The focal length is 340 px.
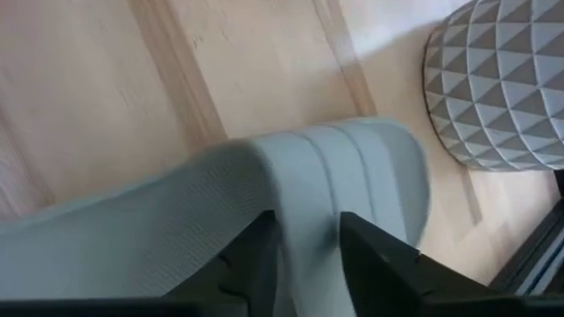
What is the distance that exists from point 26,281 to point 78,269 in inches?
0.59

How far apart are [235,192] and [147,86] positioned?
6.1 centimetres

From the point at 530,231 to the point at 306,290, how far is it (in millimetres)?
290

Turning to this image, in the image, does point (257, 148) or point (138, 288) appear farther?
point (138, 288)

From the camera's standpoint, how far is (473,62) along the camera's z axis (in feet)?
0.68

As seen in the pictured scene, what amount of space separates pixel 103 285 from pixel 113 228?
0.81 inches

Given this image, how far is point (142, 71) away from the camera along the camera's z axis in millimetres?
143

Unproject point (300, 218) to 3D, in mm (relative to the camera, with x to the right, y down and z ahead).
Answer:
(6, 18, 99)

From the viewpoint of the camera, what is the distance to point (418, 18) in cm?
24.4

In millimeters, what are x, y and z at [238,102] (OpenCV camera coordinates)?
(-21, -27, 163)

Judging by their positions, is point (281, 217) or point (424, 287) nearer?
point (424, 287)

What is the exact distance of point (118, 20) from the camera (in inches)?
5.51

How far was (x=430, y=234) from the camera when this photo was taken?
0.22 m

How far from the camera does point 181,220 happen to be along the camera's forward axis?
129 millimetres

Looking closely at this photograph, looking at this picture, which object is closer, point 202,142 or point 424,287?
point 424,287

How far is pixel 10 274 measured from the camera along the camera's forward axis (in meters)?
0.11

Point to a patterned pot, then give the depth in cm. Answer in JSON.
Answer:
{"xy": [534, 77], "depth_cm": 17.9}

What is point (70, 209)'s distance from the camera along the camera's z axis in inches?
4.77
